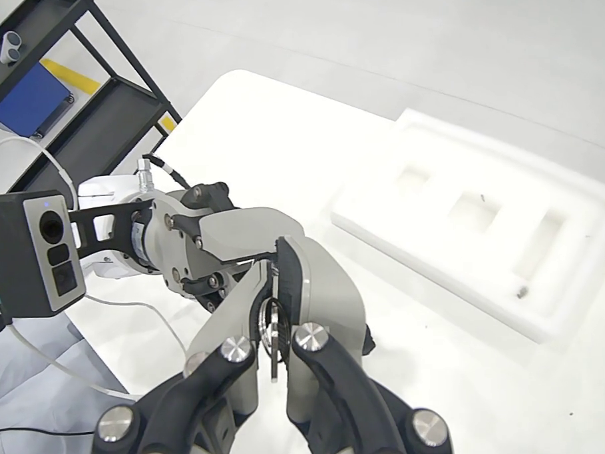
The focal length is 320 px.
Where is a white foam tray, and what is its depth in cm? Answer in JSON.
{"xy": [520, 235], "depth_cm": 38.0}
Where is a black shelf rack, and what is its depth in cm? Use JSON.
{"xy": [124, 110], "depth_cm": 108.9}
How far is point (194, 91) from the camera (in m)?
1.637
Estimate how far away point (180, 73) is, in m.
1.725
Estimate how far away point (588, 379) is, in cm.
33.1
